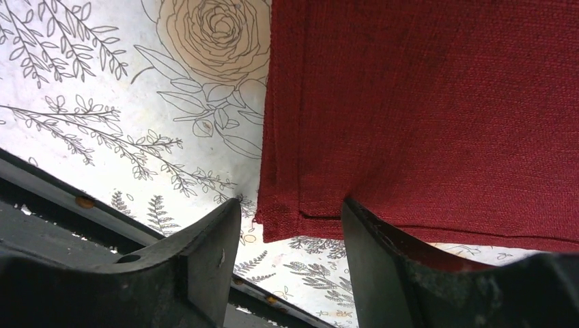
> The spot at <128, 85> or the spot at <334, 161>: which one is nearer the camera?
the spot at <128, 85>
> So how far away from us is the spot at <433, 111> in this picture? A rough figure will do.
around 112 mm
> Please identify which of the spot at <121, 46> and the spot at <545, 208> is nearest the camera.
the spot at <121, 46>
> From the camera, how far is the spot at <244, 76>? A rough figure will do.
around 106 mm
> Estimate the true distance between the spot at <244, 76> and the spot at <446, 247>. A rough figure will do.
around 154 mm
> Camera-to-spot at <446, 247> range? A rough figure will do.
around 177 mm
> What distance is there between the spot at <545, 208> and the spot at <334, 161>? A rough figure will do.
around 111 mm
